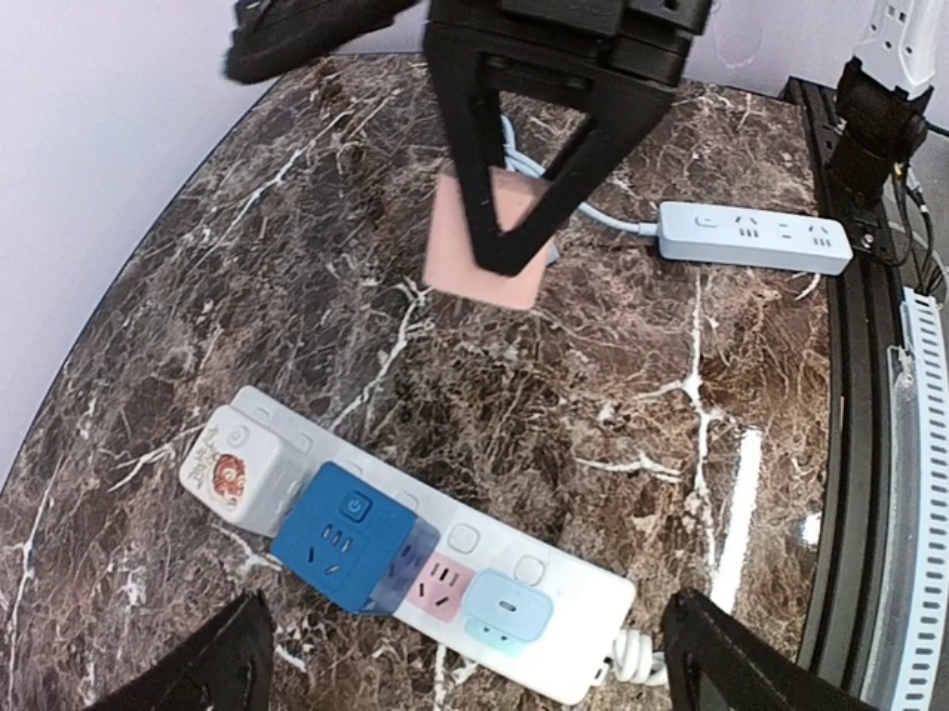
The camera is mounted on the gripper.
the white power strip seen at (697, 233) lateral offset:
right: 7 in
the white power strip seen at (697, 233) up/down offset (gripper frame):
up: 1 in
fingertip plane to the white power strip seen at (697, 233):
12 in
